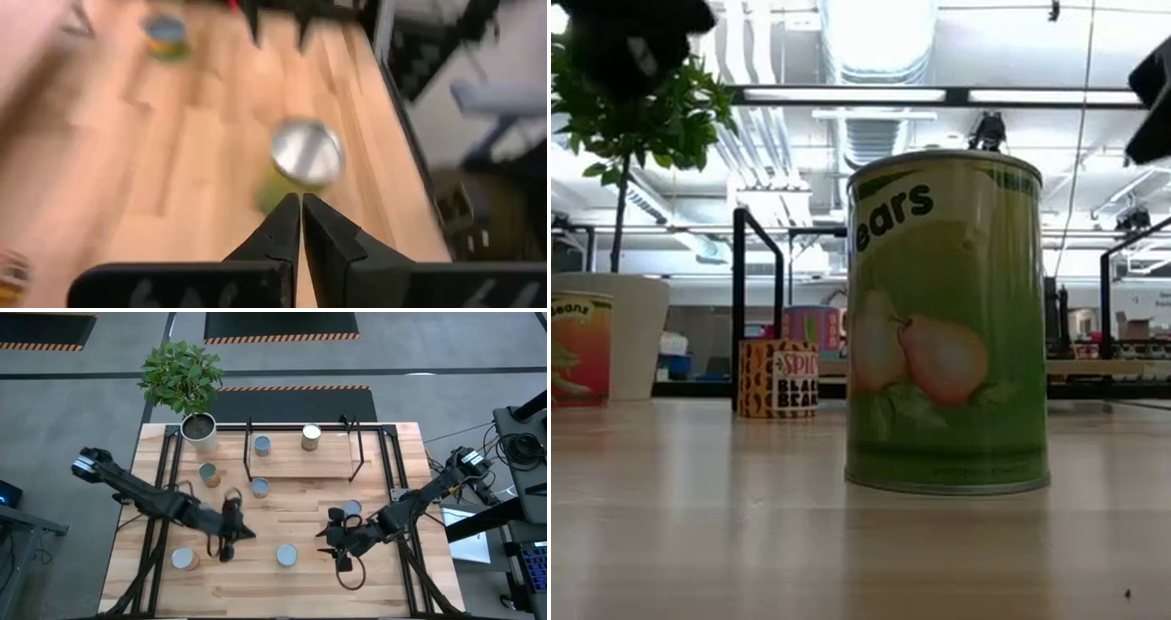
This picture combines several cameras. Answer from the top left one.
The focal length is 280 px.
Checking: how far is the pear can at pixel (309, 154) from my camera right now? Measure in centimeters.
23.7 centimeters
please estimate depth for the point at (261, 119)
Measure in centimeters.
38.3 centimeters
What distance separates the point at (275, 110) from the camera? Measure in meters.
0.399 meters
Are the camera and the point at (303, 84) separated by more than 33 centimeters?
Yes
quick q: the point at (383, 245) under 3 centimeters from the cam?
No
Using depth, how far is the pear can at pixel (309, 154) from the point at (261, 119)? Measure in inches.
6.4 inches
